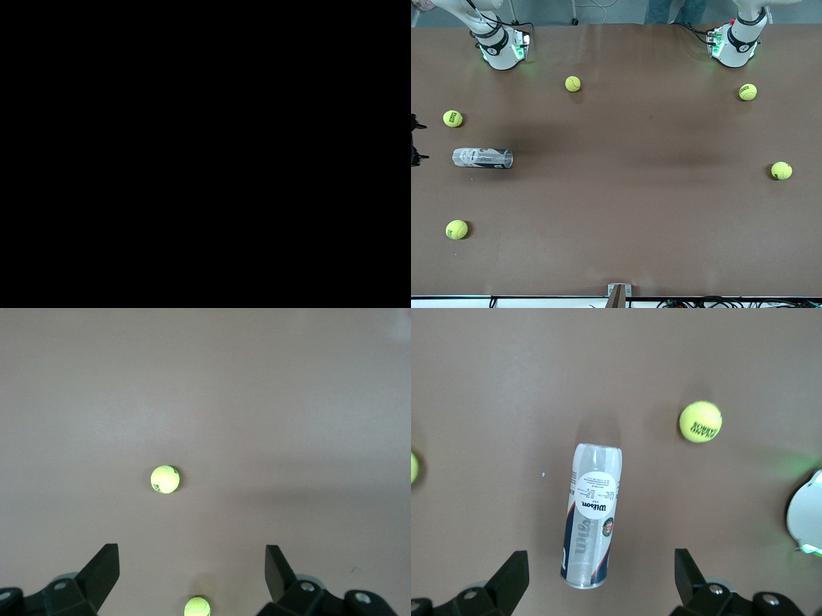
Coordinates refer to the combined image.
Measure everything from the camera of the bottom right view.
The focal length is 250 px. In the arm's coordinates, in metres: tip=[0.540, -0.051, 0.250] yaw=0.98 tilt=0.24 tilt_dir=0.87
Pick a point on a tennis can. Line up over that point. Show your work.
Tennis can: at (591, 516)
Where the gripper would land: (576, 485)
Gap right in the image ≈ 0.020 m
Gap up in the image ≈ -0.043 m
Image right, in the arm's axes = (cos(yaw), sin(yaw)) = (cos(0.98), sin(0.98)) = (0.557, 0.830)
Image up, in the arm's axes = (-sin(yaw), cos(yaw)) = (-0.830, 0.557)
Move = gap right · image right + gap up · image up = 0.020 · (0.557, 0.830) + (-0.043) · (-0.830, 0.557) = (0.047, -0.007) m
Target = tip + move = (0.540, -0.051) + (0.047, -0.007) = (0.587, -0.058) m
Distance to move = √(0.047² + (-0.007)²) = 0.048 m
Already lined up (within 0.02 m)? 0.048 ≥ 0.02, so no
